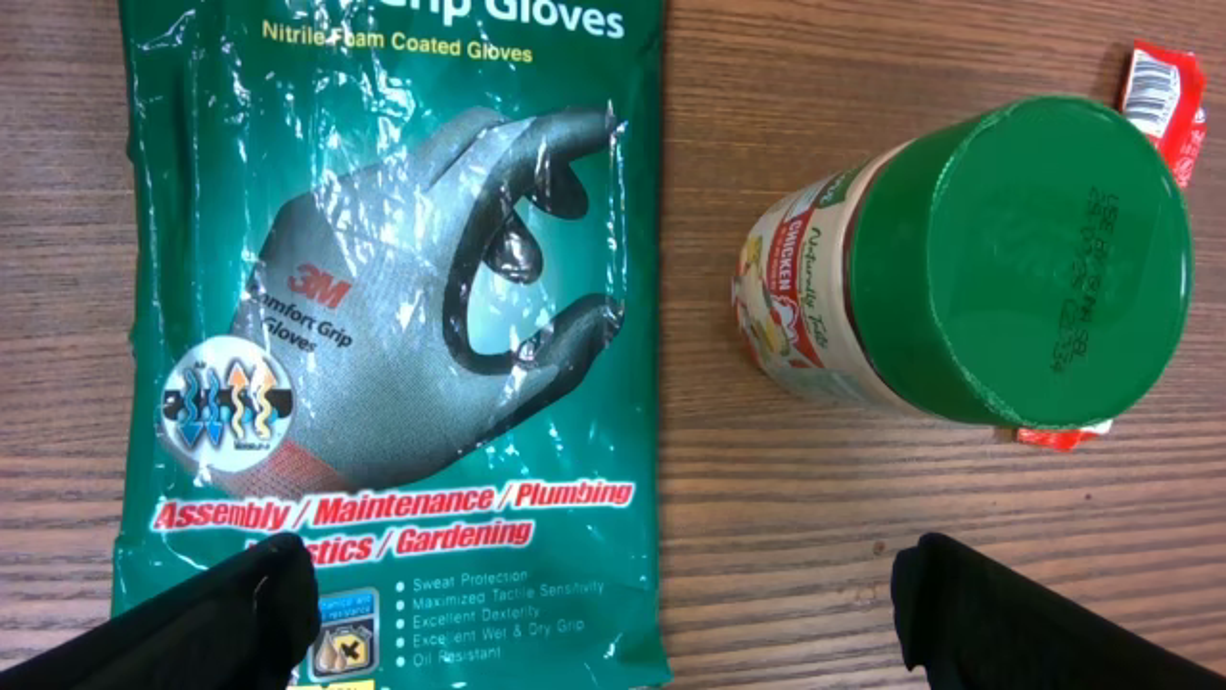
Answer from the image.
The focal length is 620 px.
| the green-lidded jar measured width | 5.9 cm |
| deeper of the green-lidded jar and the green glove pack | the green glove pack |
